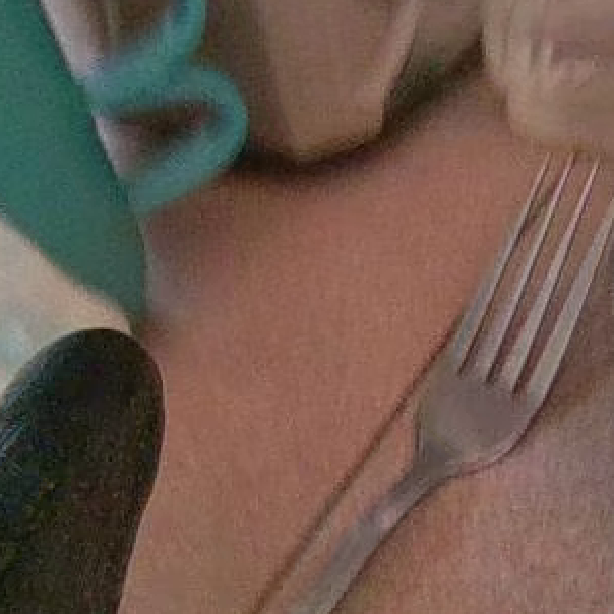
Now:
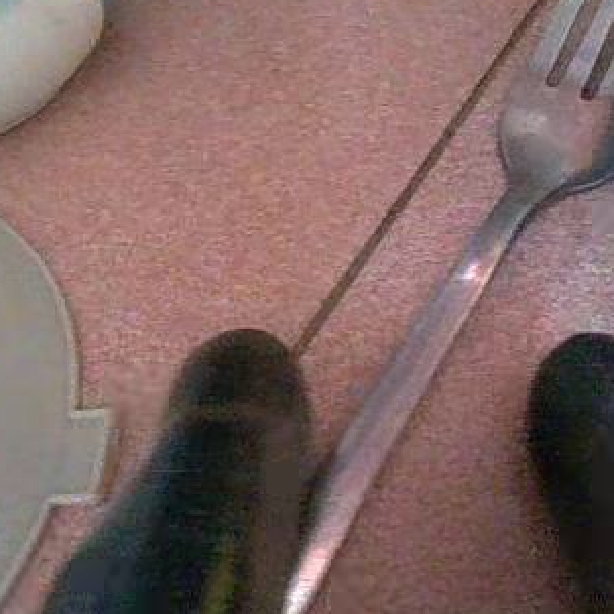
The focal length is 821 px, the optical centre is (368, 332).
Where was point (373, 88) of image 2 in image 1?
[342, 367]
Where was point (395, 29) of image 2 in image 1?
[366, 314]
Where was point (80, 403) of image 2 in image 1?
out of view
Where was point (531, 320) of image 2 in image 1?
[446, 573]
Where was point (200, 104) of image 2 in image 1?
[207, 387]
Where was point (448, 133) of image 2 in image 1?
[398, 405]
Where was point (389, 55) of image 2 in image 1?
[358, 338]
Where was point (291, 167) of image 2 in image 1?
[271, 440]
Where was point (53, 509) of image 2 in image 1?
out of view
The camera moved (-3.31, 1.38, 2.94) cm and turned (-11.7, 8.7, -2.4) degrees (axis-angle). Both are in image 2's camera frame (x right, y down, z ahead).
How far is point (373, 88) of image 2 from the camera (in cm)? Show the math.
Match in image 1: (342, 367)
Lens distortion: small
With the camera's turn undone = (342, 367) rotated by (11.7, -8.7, 2.4) degrees = (216, 193)
Shift in x = 216 − 373 = -157 px
Pixels from centre = 216 − 368 = -152 px
Depth = (focal length × move right − pixels from centre × move ahead) ÷ shift = (821 × (-3.31) − (-152) × 2.94) ÷ (-157) = (-2717.51 − (-446.88)) ÷ (-157) = -2270.63 ÷ (-157) = 14.5 cm
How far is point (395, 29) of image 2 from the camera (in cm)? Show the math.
Match in image 1: (366, 314)
Lens distortion: small
With the camera's turn undone = (366, 314) rotated by (11.7, -8.7, 2.4) degrees = (243, 139)
Shift in x = 243 − 395 = -152 px
Pixels from centre = 243 − 368 = -125 px
Depth = (focal length × move right − pixels from centre × move ahead) ÷ shift = (821 × (-3.31) − (-125) × 2.94) ÷ (-152) = (-2717.51 − (-367.5)) ÷ (-152) = -2350.01 ÷ (-152) = 15.5 cm
